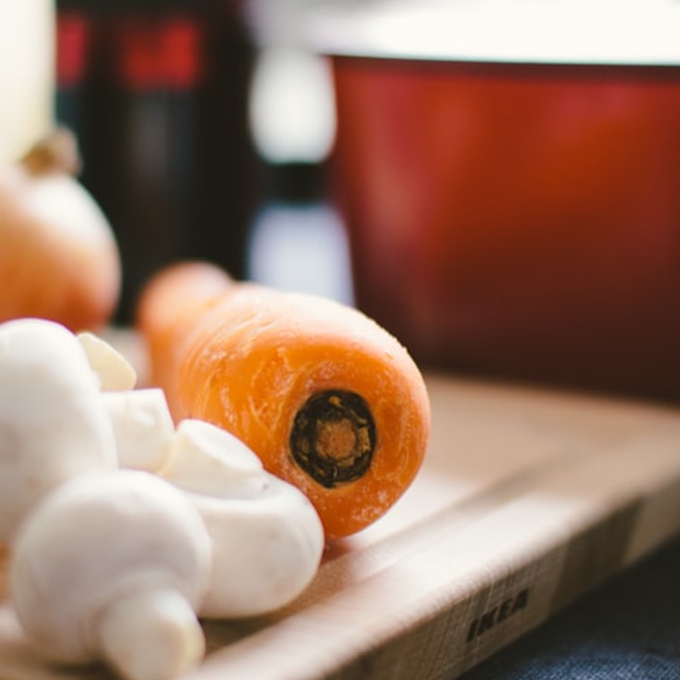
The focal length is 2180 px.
- How far into the scene is the mushroom stem @ [151, 637], counting from the camera? (Unit: cm) Digits only.
= 37.2
- How far into the scene is the carrot cut end @ [333, 438], counting from the camera? (Unit: cm) Digits only.
= 44.5
- How far into the scene is the orange carrot @ [291, 385], counting from the camera? (Unit: cm) Digits only.
= 44.5
- How far into the scene is the spot at pixel [290, 358], counting from the camera? (Unit: cm) Digits only.
= 44.8
- How far into the scene is the spot at pixel [669, 484], counting from the camera? (Unit: cm) Digits only.
= 51.3
- How far into the scene is the spot at pixel [31, 353], counting from the camera? (Unit: cm) Digits only.
= 40.5
- What's the camera depth reading for the spot at pixel [210, 140]? (Unit: cm) Digits only.
= 66.4
- How far are the orange carrot @ [291, 385] and the carrot cut end @ [333, 438] from each other? (Unit: cm) Digits only.
= 1.4
